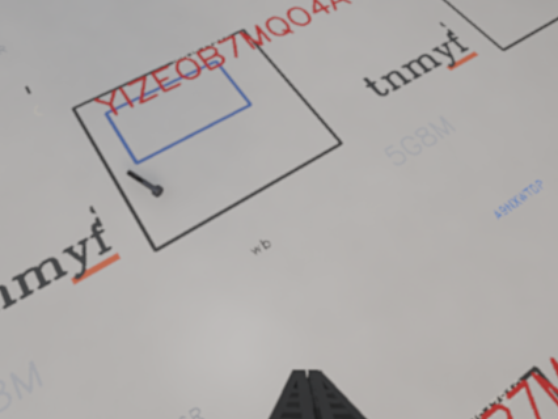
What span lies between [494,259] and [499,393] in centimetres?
7.3

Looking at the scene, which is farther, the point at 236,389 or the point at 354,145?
the point at 354,145

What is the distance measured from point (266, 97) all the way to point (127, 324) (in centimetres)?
17.2

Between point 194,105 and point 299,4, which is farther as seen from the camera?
point 299,4

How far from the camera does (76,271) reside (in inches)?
9.14

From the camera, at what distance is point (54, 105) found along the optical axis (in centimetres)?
28.0

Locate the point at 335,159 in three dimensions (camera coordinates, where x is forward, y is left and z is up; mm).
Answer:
(270, -37, 33)

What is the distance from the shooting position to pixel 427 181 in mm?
266

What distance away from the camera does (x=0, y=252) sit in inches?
9.26

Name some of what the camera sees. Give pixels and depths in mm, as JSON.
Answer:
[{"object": "bolt", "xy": [155, 189], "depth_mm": 248}]

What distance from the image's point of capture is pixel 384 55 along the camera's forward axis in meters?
0.310

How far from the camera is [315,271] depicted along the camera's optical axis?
0.780 feet

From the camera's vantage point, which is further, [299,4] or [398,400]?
[299,4]

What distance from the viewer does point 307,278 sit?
0.774 feet

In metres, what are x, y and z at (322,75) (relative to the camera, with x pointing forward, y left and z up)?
(0.300, -0.031, 0.096)

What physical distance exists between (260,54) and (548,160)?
208mm

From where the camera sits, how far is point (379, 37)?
0.317 metres

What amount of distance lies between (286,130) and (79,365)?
18.5cm
